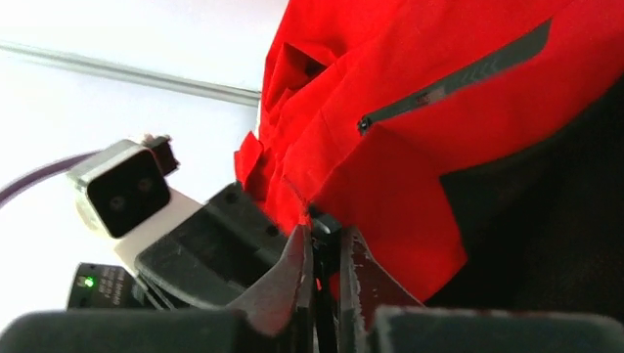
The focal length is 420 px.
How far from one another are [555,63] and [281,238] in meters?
0.15

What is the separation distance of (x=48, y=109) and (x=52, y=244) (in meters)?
0.29

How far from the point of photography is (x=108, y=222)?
23.2 centimetres

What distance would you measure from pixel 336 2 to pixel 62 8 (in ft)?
1.71

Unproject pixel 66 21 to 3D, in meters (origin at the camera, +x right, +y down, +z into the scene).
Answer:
(-0.429, -0.271, 0.754)

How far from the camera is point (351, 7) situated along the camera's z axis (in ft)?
1.34

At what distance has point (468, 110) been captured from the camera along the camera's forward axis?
19.6cm

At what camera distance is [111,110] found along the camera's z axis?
0.95 meters

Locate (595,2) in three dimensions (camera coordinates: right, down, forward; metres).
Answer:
(0.111, -0.068, 0.160)

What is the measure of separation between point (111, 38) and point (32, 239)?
450 mm

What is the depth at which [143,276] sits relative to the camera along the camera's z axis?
21.6 cm

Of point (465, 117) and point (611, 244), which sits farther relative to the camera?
point (465, 117)

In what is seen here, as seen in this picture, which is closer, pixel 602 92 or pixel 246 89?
pixel 602 92

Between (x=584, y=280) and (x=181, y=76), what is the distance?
0.95m

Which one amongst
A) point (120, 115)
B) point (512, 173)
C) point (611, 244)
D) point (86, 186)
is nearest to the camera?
point (611, 244)

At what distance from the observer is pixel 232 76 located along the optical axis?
0.94 meters

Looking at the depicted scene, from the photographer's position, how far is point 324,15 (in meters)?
0.45

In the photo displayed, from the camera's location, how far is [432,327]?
32 millimetres

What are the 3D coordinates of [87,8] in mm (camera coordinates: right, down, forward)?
(-360, -270, 692)

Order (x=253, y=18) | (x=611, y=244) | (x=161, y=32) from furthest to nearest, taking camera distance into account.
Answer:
1. (x=161, y=32)
2. (x=253, y=18)
3. (x=611, y=244)

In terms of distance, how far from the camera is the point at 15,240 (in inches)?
34.95

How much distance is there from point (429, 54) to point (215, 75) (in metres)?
0.76

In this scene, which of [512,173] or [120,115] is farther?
[120,115]
